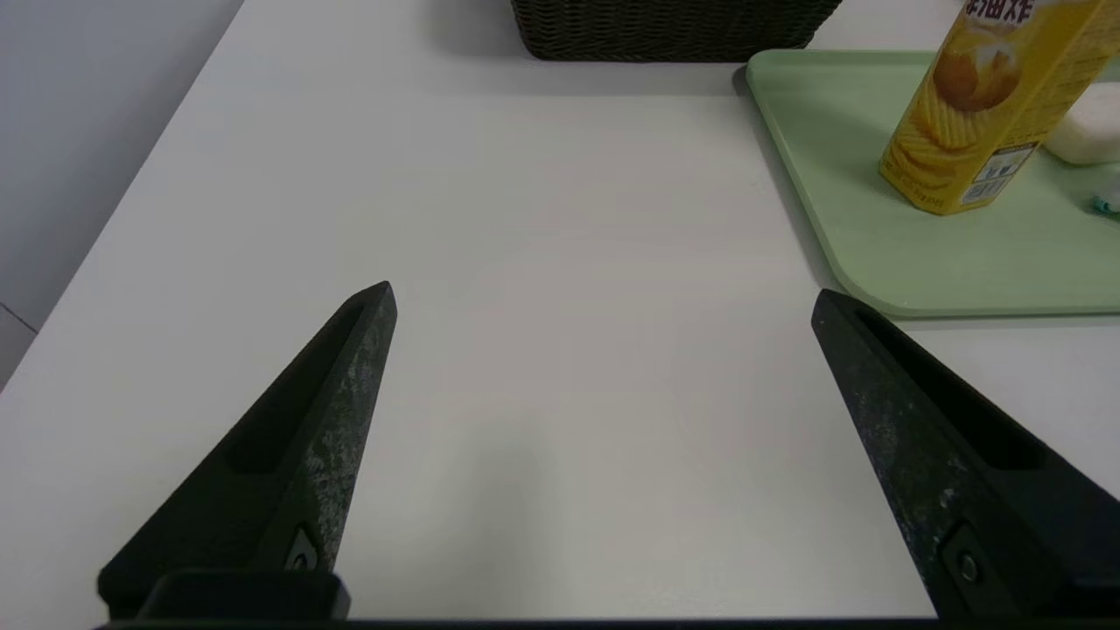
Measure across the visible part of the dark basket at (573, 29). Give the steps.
Physical size ≈ 23.2 cm
Opposite edges: (520, 31), (815, 31)
Size in pixels = 815 - 520 = 295 px
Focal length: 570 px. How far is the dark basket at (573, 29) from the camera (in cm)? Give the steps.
Distance from the camera = focal length × physical size / size in pixels = 570 × 23.2 / 295 = 44.8 cm
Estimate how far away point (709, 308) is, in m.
0.309
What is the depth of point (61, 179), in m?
0.346
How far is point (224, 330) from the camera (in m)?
0.291
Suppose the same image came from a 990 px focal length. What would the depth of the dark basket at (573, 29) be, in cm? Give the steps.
Distance from the camera = focal length × physical size / size in pixels = 990 × 23.2 / 295 = 77.9 cm
